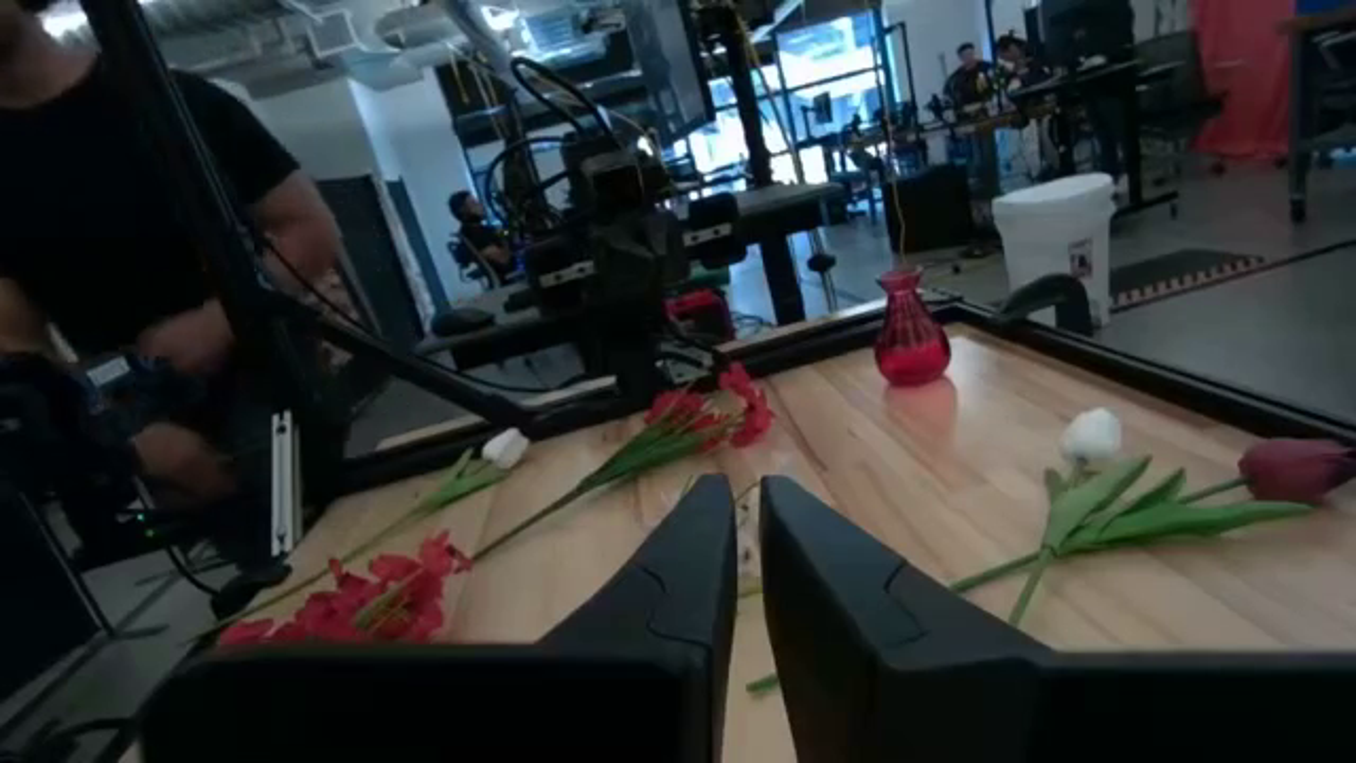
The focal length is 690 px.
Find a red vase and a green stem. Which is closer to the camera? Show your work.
Red vase: at (912, 342), depth ~ 63.2 cm
Green stem: at (1202, 494), depth ~ 38.4 cm
Comparison: 38.4 < 63.2
Answer: green stem
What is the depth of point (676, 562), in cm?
7.4
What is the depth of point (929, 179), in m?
4.479
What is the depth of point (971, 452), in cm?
49.9
